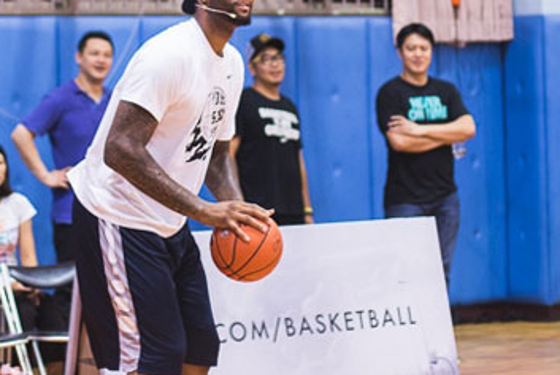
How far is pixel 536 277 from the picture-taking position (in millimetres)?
20384

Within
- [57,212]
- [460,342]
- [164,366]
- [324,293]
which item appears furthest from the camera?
[460,342]

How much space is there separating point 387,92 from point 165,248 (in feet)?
24.5

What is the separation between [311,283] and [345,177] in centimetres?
715

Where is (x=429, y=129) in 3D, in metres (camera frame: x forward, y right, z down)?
(15.77, 0.88, -0.34)

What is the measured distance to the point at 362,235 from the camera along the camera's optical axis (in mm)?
12537

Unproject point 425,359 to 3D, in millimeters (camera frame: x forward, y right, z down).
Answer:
(12729, 700, 825)

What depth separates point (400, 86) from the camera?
1606 centimetres

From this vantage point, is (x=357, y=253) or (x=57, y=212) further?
(x=57, y=212)

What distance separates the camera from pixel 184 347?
859cm

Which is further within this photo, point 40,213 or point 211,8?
point 40,213

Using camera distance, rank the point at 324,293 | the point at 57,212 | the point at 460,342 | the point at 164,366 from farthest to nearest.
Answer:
the point at 460,342 > the point at 57,212 > the point at 324,293 > the point at 164,366

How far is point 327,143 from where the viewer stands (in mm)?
19298

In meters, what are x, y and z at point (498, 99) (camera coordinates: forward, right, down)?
(20.80, 1.71, -0.69)

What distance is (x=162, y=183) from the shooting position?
27.2 feet

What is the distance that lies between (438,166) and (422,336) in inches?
134

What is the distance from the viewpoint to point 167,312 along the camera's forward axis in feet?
28.0

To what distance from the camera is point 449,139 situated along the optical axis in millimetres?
15824

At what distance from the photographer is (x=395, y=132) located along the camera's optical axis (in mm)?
15771

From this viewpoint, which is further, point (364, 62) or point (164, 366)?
point (364, 62)

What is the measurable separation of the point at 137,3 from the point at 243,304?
674 centimetres

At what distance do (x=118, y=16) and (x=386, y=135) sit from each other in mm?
2896

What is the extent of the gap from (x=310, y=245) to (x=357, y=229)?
1.08 ft
